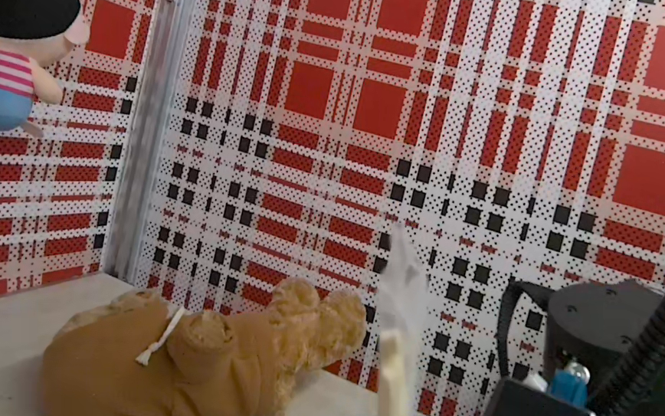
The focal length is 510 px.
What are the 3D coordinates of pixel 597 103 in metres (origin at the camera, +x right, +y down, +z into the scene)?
(0.341, -0.125, 0.620)

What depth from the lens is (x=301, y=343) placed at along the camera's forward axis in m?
0.56

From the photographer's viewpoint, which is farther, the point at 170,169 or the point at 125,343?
the point at 170,169

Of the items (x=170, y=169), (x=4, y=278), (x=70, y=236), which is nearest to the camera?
(x=4, y=278)

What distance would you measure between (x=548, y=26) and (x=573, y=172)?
7.19 inches

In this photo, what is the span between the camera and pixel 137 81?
2.752 feet

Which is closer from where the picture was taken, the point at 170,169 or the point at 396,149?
the point at 396,149

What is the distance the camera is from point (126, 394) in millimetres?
481

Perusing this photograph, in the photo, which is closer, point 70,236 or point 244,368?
point 244,368

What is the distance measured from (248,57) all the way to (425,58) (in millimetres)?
282

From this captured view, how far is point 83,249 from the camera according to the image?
2.783ft

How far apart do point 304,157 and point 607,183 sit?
0.42m

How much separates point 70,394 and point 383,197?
0.43 meters

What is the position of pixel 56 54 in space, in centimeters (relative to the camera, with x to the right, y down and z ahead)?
(-29.7, -16.1, 59.0)

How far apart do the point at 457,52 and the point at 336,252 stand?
322mm

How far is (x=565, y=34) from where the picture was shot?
627mm

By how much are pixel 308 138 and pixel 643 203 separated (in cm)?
46.6

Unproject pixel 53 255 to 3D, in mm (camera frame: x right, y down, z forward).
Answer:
(-396, 59, 804)

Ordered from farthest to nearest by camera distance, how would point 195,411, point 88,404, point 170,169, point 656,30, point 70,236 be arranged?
point 170,169 → point 70,236 → point 656,30 → point 195,411 → point 88,404

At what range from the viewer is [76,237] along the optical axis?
2.728ft

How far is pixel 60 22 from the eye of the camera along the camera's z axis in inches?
22.73

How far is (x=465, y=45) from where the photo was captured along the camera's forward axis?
0.68 metres

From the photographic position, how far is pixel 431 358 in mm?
737
